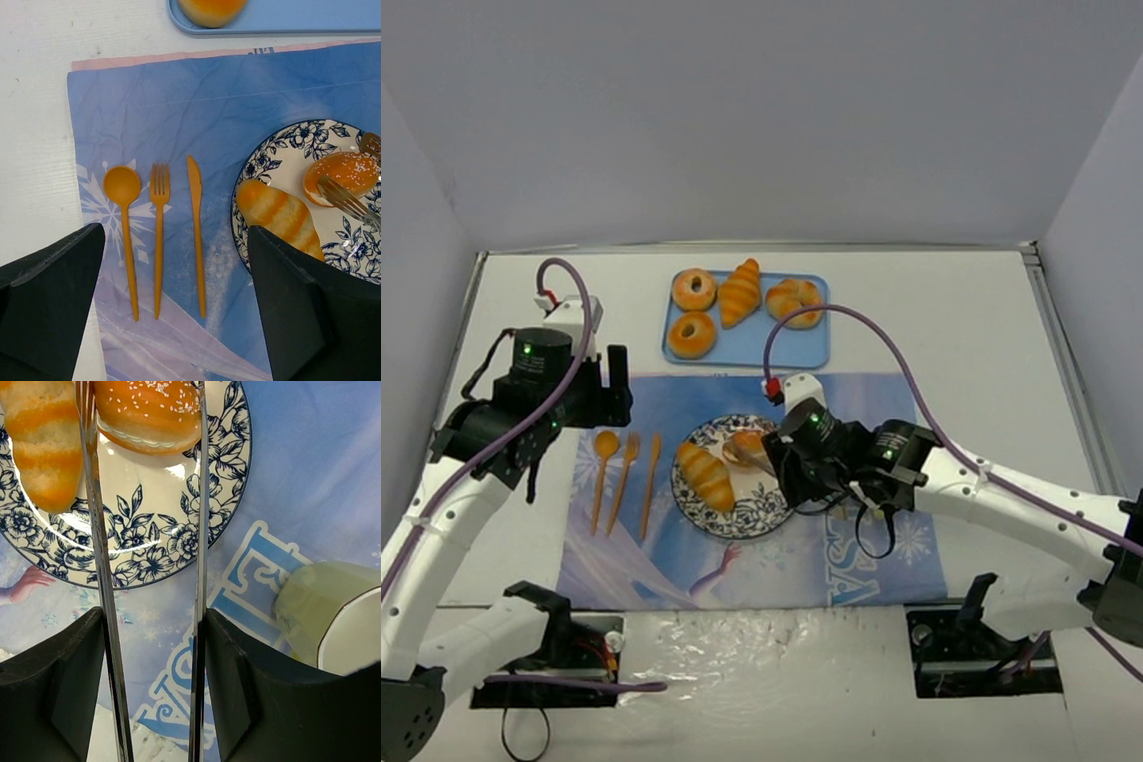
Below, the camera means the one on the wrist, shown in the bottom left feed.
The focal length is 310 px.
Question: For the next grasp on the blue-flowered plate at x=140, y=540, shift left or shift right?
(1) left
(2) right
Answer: (1)

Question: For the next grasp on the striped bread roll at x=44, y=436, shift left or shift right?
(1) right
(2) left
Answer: (2)

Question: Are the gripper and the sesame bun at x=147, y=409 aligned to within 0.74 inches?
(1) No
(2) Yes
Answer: (1)

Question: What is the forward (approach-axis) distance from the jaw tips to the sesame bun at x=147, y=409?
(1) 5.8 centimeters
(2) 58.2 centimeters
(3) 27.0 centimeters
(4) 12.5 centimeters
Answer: (4)

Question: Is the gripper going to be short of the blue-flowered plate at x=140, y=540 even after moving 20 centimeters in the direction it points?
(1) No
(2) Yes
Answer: (1)

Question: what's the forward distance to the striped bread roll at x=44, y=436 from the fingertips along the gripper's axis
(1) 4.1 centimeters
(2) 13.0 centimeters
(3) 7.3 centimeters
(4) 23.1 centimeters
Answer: (2)

